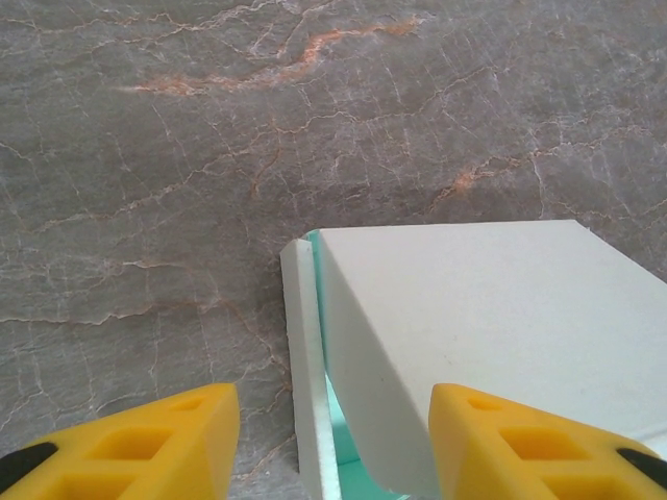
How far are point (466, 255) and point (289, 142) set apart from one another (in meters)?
0.103

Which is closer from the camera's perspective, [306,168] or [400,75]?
[306,168]

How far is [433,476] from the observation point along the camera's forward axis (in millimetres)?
98

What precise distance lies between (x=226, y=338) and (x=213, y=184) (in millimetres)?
70

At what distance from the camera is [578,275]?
0.169 meters

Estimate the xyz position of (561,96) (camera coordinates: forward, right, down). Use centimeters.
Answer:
(28.8, 16.5, -11.0)

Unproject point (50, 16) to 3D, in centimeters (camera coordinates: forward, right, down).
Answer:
(17.6, -12.0, -10.2)

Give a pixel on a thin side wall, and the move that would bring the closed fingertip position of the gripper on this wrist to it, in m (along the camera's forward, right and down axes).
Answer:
[304, 354], offset (0.058, -0.010, 0.004)

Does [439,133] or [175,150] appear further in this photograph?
[439,133]

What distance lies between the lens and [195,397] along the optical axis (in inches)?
3.24

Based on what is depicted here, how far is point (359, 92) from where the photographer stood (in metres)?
0.227

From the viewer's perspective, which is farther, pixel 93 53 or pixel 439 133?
pixel 439 133

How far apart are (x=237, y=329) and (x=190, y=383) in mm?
29

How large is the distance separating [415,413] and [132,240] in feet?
0.438

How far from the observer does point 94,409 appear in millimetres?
158

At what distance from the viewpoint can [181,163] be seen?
18.6 cm

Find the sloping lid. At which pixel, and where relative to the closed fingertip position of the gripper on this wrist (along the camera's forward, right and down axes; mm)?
(469, 323), offset (40, 45, -11)

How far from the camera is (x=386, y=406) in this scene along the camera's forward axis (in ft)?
0.380

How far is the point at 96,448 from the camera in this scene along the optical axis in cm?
6.5
